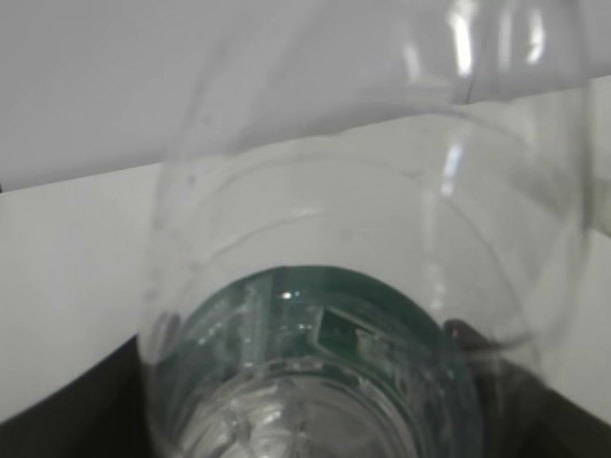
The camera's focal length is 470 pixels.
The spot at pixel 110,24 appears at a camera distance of 235 mm.
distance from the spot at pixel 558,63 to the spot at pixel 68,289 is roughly 537 mm
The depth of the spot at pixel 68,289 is 193 mm.
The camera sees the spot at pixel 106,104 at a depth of 256 mm.
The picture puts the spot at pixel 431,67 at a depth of 410 mm.
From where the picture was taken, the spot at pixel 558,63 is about 523 mm away.
